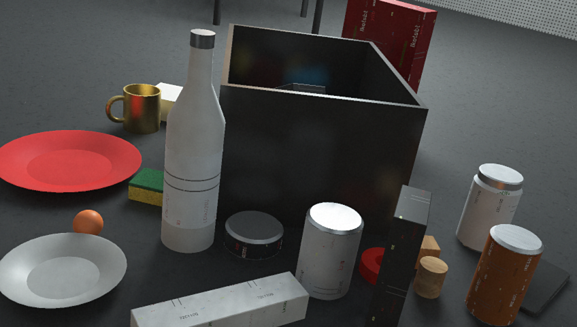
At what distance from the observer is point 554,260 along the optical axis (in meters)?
0.885

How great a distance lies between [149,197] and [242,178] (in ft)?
0.517

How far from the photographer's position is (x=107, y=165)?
0.946 meters

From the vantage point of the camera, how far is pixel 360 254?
0.821m

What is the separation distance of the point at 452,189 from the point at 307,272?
1.581ft

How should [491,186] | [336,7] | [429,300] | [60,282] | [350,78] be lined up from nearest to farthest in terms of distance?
[60,282]
[429,300]
[491,186]
[350,78]
[336,7]

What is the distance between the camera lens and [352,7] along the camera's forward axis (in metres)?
1.225

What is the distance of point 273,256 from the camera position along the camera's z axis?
2.573 ft

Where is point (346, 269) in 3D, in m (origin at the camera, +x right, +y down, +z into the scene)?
(0.074, 0.135, 0.695)

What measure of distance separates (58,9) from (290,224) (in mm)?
1496

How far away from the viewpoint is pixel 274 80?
1.158 meters

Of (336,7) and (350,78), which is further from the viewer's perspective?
(336,7)

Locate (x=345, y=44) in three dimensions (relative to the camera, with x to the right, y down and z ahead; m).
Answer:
(0.118, -0.247, 1.134)

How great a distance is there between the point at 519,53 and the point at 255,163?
2.000m

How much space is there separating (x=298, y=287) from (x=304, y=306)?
2.5 centimetres

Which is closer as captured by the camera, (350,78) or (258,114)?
(258,114)

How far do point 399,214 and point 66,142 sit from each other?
0.670 m

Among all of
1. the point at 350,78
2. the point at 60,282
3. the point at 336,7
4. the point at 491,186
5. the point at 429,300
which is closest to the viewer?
the point at 60,282

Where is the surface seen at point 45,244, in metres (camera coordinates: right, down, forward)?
(-0.317, 0.106, 0.711)

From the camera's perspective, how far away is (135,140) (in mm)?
1062

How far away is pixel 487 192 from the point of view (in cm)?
83.0

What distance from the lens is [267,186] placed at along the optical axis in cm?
82.5

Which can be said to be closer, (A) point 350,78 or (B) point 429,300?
(B) point 429,300
